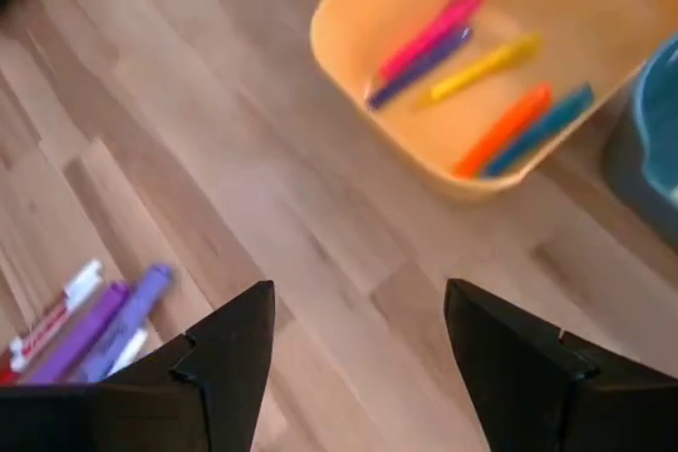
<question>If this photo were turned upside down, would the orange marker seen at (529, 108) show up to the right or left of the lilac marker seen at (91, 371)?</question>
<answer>left</answer>
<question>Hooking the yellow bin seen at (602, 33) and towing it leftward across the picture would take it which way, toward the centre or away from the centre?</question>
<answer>toward the centre</answer>
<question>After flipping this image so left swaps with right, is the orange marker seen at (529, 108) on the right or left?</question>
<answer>left</answer>
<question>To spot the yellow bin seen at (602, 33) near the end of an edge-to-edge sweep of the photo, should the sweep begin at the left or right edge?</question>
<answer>left</answer>
